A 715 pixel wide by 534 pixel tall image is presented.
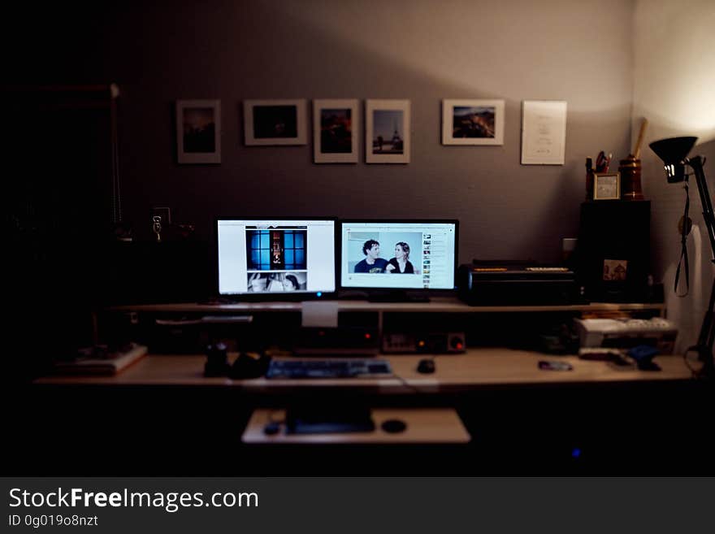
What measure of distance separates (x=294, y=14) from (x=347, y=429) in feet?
6.77

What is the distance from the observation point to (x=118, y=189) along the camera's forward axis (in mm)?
2316

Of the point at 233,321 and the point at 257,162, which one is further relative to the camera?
the point at 257,162

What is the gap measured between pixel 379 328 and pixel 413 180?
864 mm

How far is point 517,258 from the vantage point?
7.82 ft

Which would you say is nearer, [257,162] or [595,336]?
[595,336]

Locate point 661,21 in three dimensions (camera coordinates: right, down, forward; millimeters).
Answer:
(1519, -1225, 2137)

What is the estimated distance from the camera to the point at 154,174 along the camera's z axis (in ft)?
7.58

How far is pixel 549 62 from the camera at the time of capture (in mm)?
2311

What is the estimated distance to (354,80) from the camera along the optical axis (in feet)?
7.48

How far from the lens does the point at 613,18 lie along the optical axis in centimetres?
231

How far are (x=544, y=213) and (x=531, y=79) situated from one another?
72 centimetres

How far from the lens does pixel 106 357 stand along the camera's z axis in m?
1.78

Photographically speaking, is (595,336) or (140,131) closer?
(595,336)

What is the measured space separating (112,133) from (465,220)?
1.96 meters

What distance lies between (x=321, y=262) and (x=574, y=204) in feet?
4.72

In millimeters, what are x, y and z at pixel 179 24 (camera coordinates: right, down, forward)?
(-938, -1274, 2252)

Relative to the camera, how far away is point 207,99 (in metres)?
2.28

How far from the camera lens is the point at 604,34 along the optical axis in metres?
2.31

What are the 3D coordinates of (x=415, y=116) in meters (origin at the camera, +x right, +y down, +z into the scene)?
(0.31, -0.81, 2.30)

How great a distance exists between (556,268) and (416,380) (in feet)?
3.02
